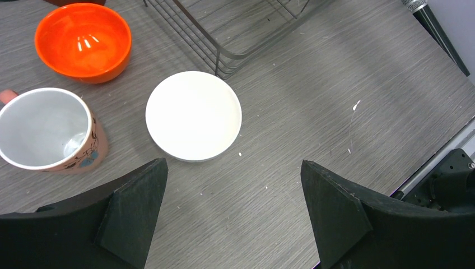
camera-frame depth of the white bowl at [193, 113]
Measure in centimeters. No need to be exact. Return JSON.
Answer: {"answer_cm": 31}
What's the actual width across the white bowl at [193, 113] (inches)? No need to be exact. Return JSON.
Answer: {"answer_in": 5}
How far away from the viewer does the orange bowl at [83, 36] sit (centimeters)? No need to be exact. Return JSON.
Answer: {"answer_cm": 33}
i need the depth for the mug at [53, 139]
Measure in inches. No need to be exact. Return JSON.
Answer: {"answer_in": 11}
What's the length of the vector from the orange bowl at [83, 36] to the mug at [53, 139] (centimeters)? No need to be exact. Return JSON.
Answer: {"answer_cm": 15}
